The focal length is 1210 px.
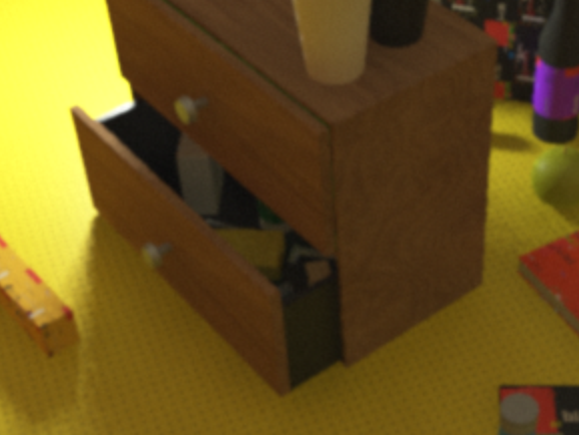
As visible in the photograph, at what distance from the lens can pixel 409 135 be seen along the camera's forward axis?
3.693ft

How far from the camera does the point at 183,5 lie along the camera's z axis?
47.69 inches

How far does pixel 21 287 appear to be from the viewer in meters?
1.326

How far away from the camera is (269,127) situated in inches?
44.67

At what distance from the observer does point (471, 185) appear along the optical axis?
1.231m
